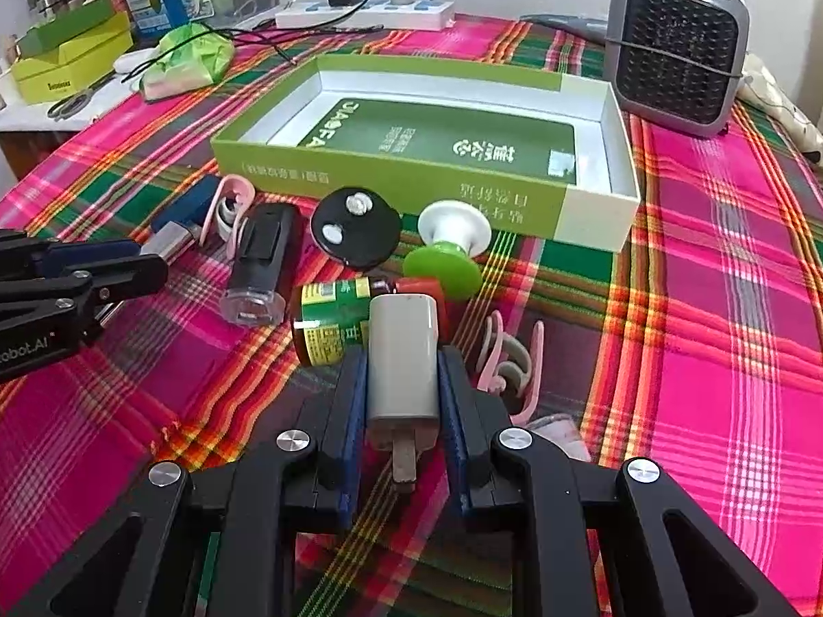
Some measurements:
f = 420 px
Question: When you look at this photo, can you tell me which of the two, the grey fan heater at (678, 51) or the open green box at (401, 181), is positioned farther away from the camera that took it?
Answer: the grey fan heater

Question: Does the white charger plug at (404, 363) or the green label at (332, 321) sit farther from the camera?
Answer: the green label

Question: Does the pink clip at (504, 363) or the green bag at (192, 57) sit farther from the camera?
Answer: the green bag

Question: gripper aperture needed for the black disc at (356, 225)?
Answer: 43 millimeters

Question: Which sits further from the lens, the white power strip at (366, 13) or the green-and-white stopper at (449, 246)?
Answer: the white power strip

